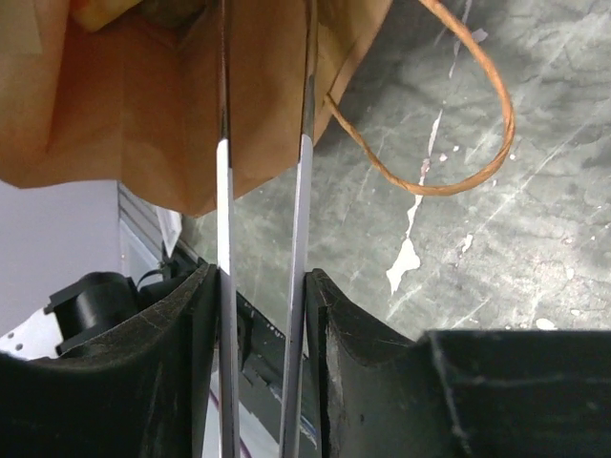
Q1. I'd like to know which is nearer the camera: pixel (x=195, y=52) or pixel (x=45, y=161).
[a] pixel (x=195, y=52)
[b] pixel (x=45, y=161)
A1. b

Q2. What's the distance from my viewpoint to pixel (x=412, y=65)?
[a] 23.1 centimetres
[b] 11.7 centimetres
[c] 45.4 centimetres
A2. a

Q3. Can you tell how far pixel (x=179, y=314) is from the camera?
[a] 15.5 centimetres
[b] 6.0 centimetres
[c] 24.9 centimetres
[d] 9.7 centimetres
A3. d

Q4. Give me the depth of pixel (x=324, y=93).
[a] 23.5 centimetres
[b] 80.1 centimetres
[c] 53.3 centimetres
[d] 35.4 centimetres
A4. a

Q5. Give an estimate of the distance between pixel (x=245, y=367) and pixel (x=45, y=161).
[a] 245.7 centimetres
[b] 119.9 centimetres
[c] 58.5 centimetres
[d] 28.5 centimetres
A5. d

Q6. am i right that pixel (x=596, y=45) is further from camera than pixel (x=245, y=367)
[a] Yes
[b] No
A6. b

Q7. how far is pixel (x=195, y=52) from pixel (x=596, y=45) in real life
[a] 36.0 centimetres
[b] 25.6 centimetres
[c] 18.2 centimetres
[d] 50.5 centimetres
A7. b

